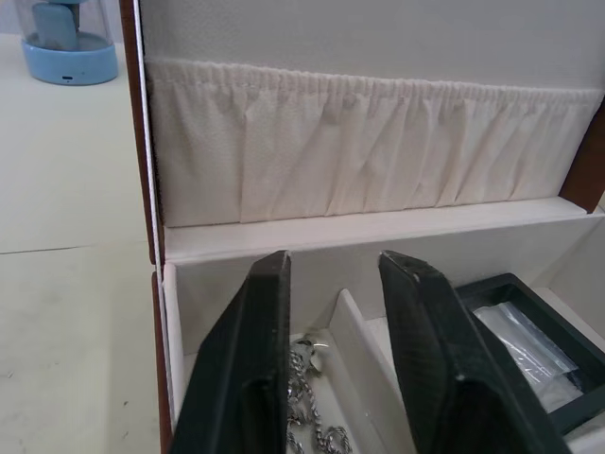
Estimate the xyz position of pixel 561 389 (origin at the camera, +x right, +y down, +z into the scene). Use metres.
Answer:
(0.107, 0.068, 0.153)

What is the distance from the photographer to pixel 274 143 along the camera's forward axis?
5.45 inches

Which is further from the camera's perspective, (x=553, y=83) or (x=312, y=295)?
(x=553, y=83)

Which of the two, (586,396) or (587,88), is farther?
(587,88)

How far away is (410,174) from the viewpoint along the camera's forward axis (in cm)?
16.7

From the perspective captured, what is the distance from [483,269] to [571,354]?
0.170 feet

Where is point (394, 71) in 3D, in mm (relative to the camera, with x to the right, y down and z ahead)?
(35, -59, 142)

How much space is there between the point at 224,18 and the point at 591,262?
21.3 centimetres

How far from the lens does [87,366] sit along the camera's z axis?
5.80 inches

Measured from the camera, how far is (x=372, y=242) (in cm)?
14.5

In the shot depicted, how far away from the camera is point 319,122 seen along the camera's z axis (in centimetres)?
14.0

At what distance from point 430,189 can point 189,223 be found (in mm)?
110

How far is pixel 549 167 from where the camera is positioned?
19.8 cm

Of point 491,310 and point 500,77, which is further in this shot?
point 491,310

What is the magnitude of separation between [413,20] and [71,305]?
0.186 m

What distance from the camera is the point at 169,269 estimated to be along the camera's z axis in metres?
0.119

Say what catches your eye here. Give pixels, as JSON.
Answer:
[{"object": "silvery chain", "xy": [319, 434]}]

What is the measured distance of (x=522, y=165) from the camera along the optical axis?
19.0 cm
